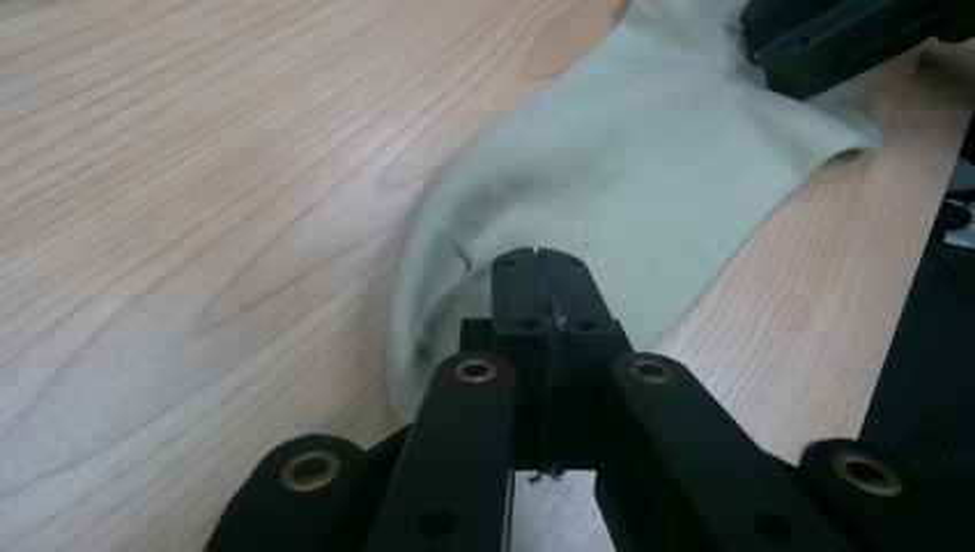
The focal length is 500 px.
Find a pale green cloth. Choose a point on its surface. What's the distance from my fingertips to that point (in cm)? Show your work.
Where the fingertips would meet: at (530, 309), depth ≈ 11.4 cm
Pale green cloth: at (631, 173), depth ≈ 13.5 cm
Ahead = object depth - fingertip depth = 13.5 - 11.4 = 2.1 cm
Right of the fingertips ≈ 2.9 cm
Down from the fingertips ≈ -3.5 cm
Total distance = sqrt(ahead^2 + right^2 + down^2) = sqrt(2.1^2 + 2.9^2 + (-3.5)^2) = 5.0 cm
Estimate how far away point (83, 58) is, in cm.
11.6
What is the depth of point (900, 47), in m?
0.145
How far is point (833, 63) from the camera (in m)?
0.151
